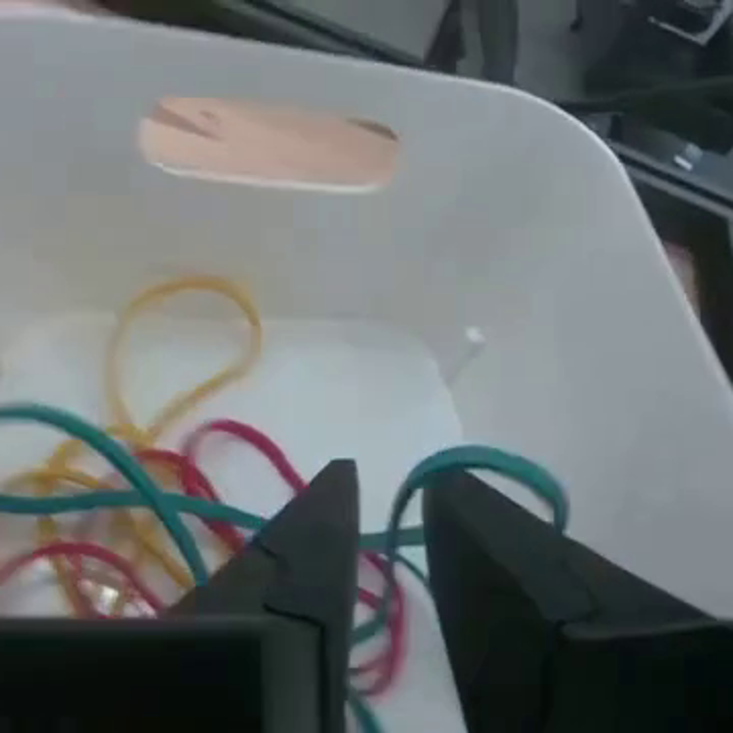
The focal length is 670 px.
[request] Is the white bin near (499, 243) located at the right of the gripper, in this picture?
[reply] yes
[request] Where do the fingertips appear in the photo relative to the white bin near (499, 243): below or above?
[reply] below
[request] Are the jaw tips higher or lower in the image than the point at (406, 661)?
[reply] higher
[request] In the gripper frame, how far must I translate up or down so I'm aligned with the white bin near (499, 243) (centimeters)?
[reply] up 2.5 cm
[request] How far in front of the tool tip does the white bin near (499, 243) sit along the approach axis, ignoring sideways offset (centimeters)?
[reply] 7.8 cm
